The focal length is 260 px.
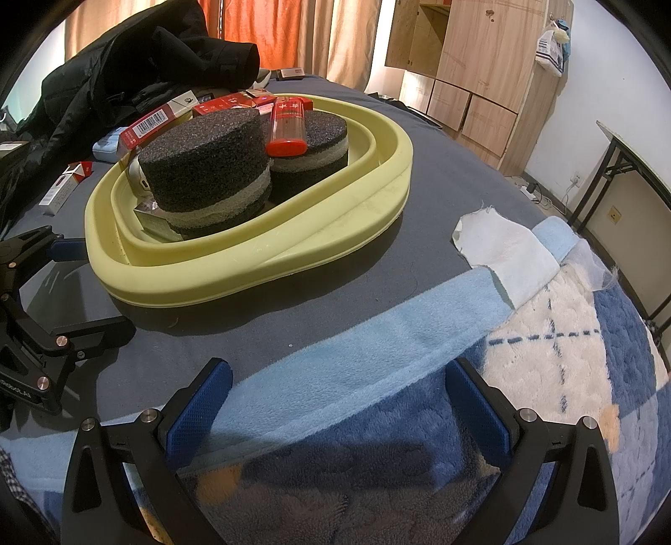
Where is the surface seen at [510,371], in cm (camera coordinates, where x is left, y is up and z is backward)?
(-9.9, -4.8, -12.1)

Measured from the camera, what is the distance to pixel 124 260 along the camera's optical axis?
0.13 m

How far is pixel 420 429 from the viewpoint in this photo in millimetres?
110

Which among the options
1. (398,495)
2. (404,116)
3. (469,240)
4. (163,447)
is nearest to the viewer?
(163,447)

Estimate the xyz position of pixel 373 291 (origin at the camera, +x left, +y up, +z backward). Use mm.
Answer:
(-22, -3, -159)

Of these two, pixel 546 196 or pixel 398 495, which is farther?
pixel 546 196

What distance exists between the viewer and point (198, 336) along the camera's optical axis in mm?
140

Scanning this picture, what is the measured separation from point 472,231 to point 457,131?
1.76 m

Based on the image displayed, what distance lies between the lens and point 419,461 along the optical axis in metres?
0.10

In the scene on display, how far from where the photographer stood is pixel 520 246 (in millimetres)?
172

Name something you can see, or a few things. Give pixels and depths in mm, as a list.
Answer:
- blue blanket (336, 445): 109 mm

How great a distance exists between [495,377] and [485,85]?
1789 mm

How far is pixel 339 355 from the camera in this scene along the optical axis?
12.5 cm

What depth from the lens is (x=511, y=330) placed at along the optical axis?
0.14m

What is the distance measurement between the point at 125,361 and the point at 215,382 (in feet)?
0.28

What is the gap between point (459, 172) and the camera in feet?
0.81

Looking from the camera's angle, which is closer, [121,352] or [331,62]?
[121,352]

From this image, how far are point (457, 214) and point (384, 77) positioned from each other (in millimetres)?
2236
